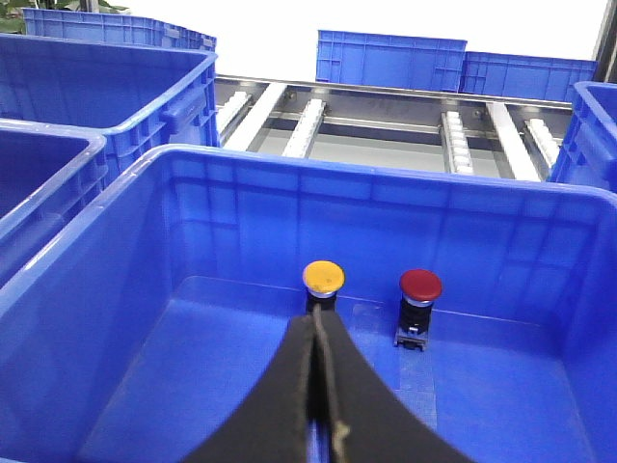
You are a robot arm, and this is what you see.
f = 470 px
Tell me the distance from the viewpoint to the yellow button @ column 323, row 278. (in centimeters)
42.2
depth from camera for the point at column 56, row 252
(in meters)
0.321
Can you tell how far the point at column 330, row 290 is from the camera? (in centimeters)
41.5
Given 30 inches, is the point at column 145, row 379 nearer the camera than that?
Yes.
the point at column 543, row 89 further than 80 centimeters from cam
Yes.
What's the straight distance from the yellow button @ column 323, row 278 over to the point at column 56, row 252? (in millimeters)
211
